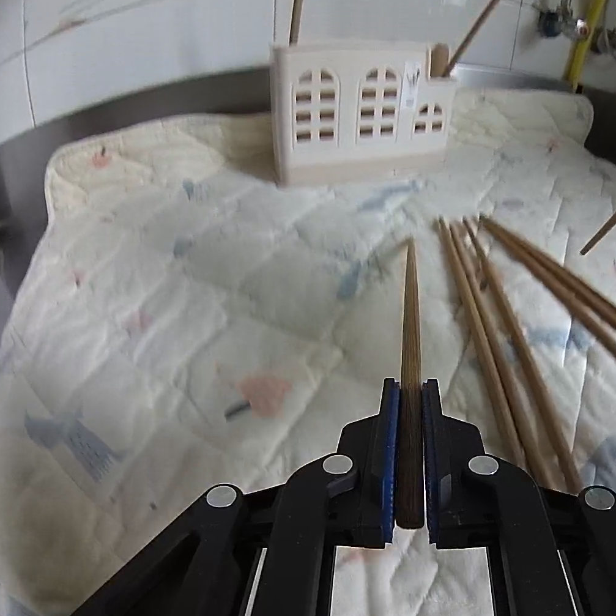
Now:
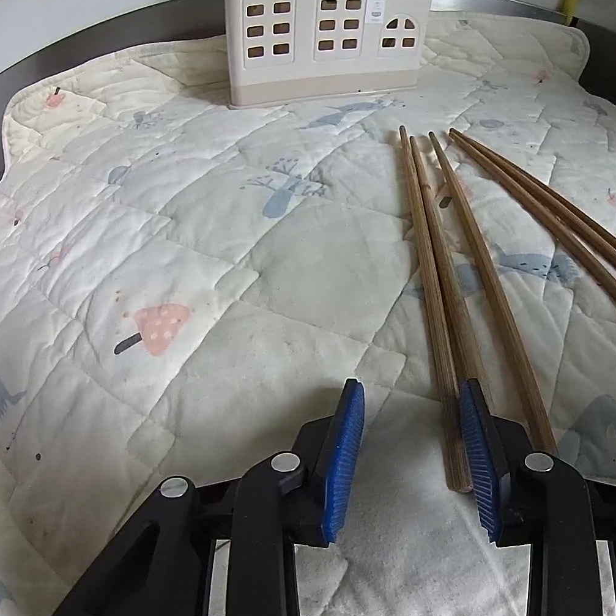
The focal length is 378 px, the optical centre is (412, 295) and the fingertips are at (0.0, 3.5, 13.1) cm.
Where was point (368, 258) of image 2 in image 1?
[430, 338]
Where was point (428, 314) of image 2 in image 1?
[481, 381]
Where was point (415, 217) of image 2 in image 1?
[465, 300]
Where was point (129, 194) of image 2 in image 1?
[202, 269]
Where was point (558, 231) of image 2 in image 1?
[573, 306]
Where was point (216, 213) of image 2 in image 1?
[294, 296]
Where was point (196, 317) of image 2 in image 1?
[296, 388]
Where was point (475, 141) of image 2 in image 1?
[502, 225]
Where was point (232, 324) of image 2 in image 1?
[330, 394]
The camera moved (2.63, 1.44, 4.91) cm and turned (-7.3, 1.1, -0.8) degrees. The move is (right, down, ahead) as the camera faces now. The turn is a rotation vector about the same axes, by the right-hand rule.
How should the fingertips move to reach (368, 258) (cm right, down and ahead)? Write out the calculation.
In image 1: (430, 338)
Lens distortion: small
Corrected for the turn = (430, 338) rotated by (7.3, -1.1, 0.8) degrees = (422, 290)
Parallax in x = 422 - 368 = 54 px
Pixels from centre = 422 - 412 = 10 px
Depth = (focal length * move right - pixels from centre * move ahead) / parallax = (378 * 2.63 - 10 * 4.91) / 54 = (994.14 - 49.1) / 54 = 945.04 / 54 = 17.5 cm
Right of the camera = (x - centre x) * depth / focal length = (368 - 412) * 17.5 / 378 = -2.0 cm
Down from the camera = (y - centre y) * depth / focal length = (258 - 295) * 17.5 / 378 = -1.7 cm
Offset = (right, down, depth) - fingertips = (-2.0, -1.7, 17.5) - (0.0, 3.5, 13.1) = (-2.0, -5.2, 4.4) cm
If I closed now, would that point be between the fingertips? no
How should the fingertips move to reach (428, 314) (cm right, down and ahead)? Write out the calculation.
In image 1: (481, 381)
Lens distortion: too large to triangulate
Depth: about 15.6 cm
Right of the camera = (x - centre x) * depth / focal length = (428 - 412) * 15.6 / 378 = 0.7 cm
Down from the camera = (y - centre y) * depth / focal length = (314 - 295) * 15.6 / 378 = 0.8 cm
Offset = (right, down, depth) - fingertips = (0.7, 0.8, 15.6) - (0.0, 3.5, 13.1) = (0.7, -2.7, 2.5) cm
If I closed now, would that point be between the fingertips? no
